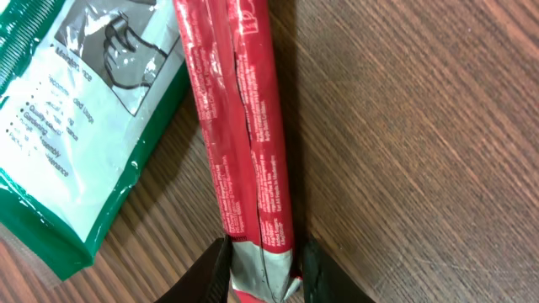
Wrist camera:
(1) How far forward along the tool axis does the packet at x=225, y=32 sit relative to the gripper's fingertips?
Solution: 0.5 in
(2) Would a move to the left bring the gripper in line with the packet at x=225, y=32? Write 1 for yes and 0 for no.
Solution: 1
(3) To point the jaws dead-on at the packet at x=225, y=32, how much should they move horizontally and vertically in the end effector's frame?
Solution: left: 0.5 in, then up: 2.7 in
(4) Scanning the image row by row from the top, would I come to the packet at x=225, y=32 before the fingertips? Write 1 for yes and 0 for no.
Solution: 1
